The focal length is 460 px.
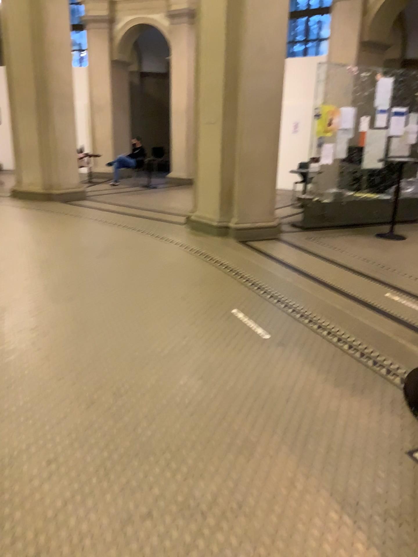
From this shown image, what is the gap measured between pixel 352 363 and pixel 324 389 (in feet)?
1.41

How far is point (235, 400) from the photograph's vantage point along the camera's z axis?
8.62ft

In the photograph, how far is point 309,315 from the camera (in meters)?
3.85

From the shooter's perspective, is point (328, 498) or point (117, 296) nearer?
point (328, 498)

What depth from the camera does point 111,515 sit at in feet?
6.02

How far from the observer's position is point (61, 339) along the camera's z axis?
3301 millimetres

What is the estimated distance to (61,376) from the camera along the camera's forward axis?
9.28ft

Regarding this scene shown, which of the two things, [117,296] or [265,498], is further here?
[117,296]

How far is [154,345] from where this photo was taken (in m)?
3.26

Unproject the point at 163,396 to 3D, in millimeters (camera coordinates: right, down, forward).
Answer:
(-256, 707, 2652)

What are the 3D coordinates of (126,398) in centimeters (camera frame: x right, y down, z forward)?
(-46, 71, 262)

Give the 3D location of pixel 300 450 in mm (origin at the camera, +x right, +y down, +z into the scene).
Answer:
(446, 860, 2238)

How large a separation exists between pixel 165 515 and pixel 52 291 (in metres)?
2.76

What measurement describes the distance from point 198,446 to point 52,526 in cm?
73

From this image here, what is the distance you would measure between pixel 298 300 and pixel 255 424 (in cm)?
191

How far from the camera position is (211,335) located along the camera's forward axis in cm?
345

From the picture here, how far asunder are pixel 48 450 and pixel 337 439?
4.63ft

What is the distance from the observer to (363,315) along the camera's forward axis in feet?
12.7

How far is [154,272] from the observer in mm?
4777

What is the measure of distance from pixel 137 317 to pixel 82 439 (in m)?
1.51

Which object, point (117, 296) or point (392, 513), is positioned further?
point (117, 296)
